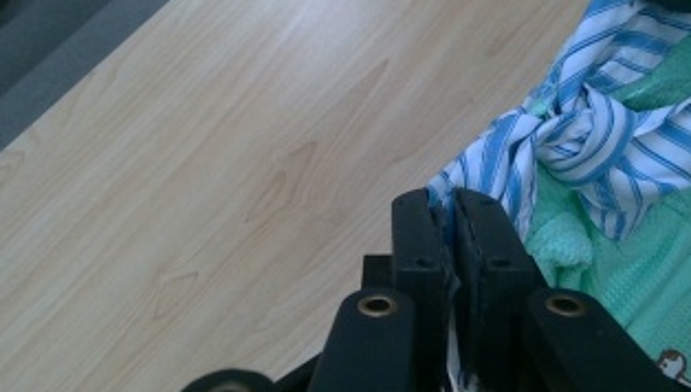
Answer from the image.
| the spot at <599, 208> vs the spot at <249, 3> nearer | spot at <599, 208> |
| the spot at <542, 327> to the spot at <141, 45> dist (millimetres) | 371 |
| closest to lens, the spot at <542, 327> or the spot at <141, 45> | spot at <542, 327> |
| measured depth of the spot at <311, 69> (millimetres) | 315 |
